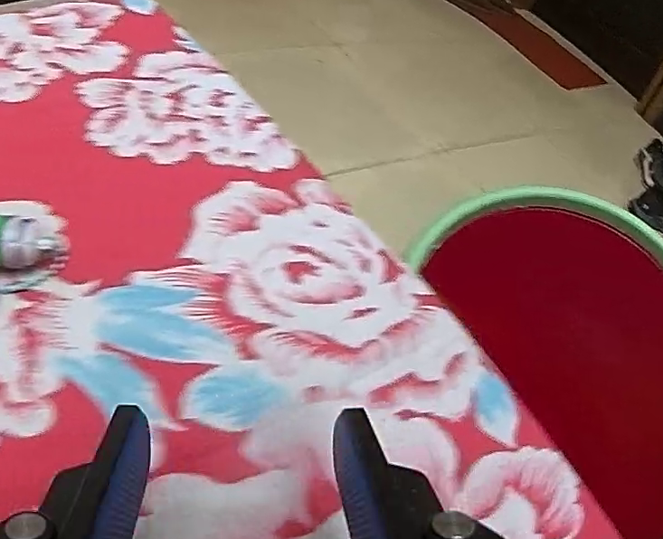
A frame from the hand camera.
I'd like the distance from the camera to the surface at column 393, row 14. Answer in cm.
183.1

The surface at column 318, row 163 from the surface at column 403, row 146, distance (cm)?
24.5

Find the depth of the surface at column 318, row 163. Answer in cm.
116.5

